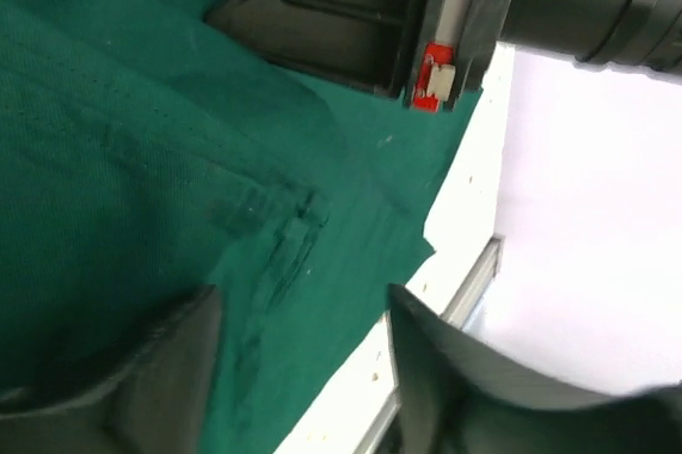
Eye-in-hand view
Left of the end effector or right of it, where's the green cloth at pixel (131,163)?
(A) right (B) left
B
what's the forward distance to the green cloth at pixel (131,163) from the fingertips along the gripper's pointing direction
0.8 centimeters
